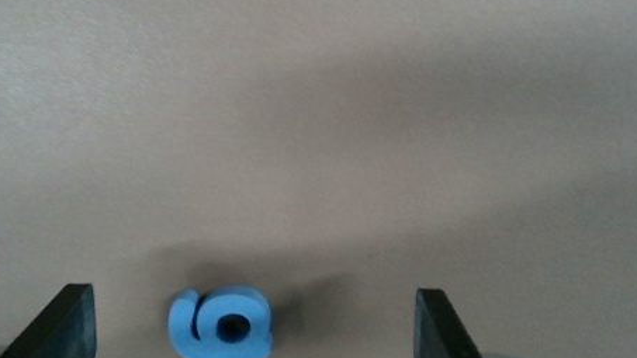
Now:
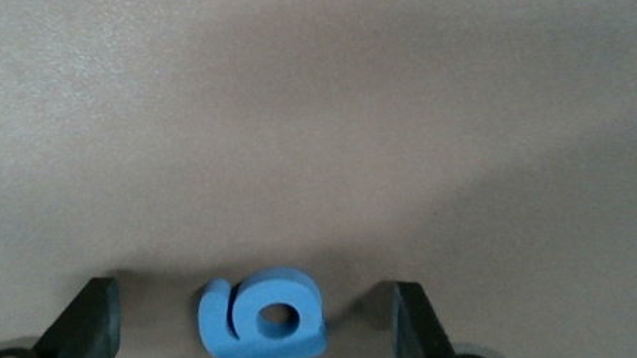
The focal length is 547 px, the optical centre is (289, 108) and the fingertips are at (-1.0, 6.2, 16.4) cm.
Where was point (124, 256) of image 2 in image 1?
[101, 263]
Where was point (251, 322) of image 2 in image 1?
[212, 328]
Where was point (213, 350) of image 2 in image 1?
[179, 348]
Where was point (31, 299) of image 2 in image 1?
[2, 302]
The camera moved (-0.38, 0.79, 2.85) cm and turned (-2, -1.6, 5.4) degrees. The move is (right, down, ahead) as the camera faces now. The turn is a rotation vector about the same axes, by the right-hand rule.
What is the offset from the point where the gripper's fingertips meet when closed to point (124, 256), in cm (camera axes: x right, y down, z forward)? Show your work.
In image 1: (101, 263)
Lens distortion: small, but the point shifts too little to triangulate reliably
Depth by eye: about 15.1 cm
Right of the camera = (x - centre x) * depth / focal length = (124 - 289) * 15.1 / 547 = -4.6 cm
Down from the camera = (y - centre y) * depth / focal length = (256 - 108) * 15.1 / 547 = 4.1 cm
From the fingertips = (right, down, depth) - fingertips = (-4.6, 4.1, 15.1) - (-1.0, 6.2, 16.4) = (-3.6, -2.1, -1.3) cm
Between the fingers? no
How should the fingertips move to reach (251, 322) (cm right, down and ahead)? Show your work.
In image 1: (212, 328)
Lens distortion: small
Without the rotation = (212, 328) rotated by (2, 1.6, -5.4) degrees = (248, 311)
Disparity in y = 311 - 322 = -11 px
Pixels from centre = 311 - 108 = 203 px
Depth = (focal length * move down - pixels from centre * move ahead) / disparity = (547 * 0.79 - 203 * 2.85) / (-11) = (432.13 - 578.55) / (-11) = -146.42 / (-11) = 13.3 cm
Right of the camera = (x - centre x) * depth / focal length = (251 - 289) * 13.3 / 547 = -0.9 cm
Down from the camera = (y - centre y) * depth / focal length = (322 - 108) * 13.3 / 547 = 5.2 cm
From the fingertips = (right, down, depth) - fingertips = (-0.9, 5.2, 13.3) - (-1.0, 6.2, 16.4) = (0.1, -1.0, -3.1) cm
Between the fingers? maybe
